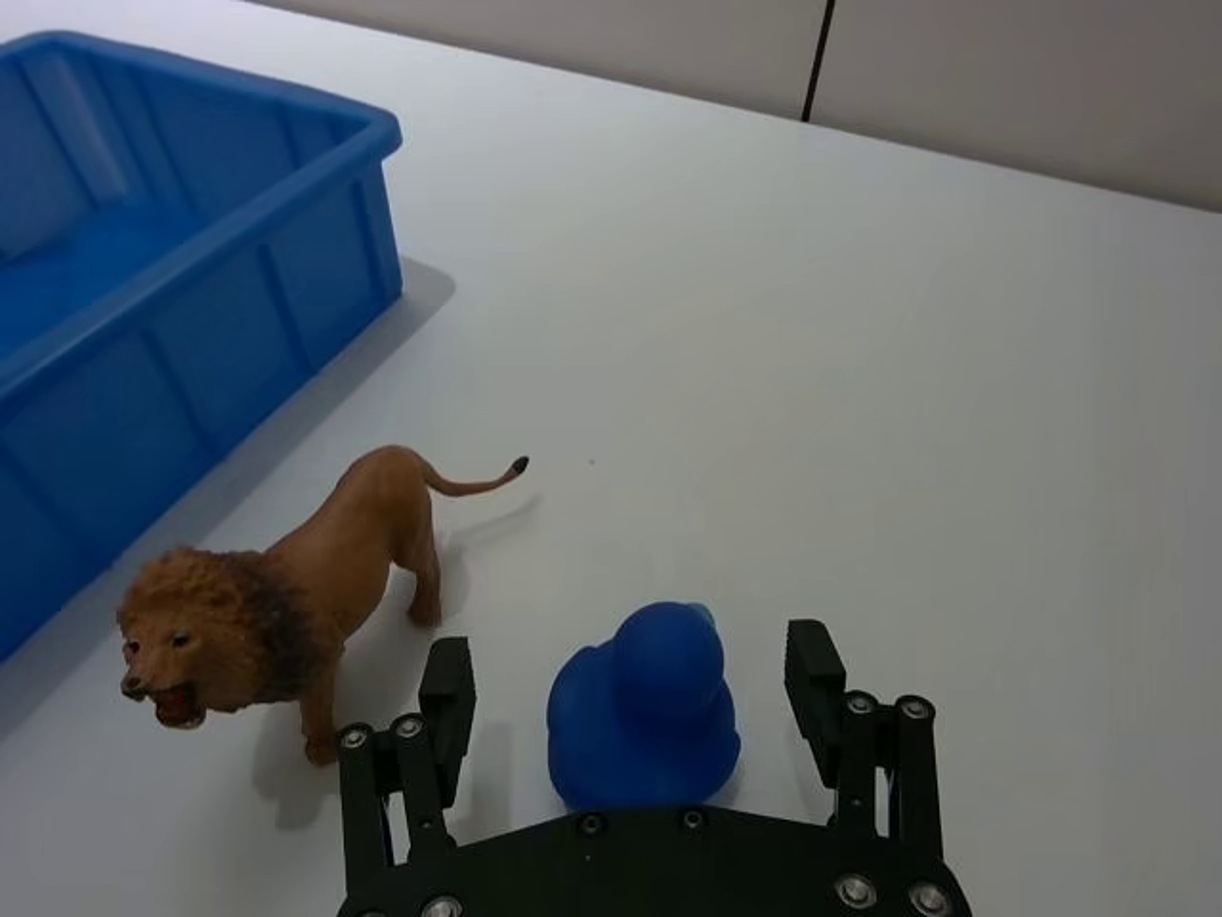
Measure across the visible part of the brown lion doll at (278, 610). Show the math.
True size ≈ 7.8 cm
Edges: (190, 726), (404, 447)
Apparent size = sqrt((404 - 190)^2 + (726 - 447)^2) = 352 px
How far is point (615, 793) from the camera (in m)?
0.162
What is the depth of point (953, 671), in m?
0.209
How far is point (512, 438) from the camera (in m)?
0.264
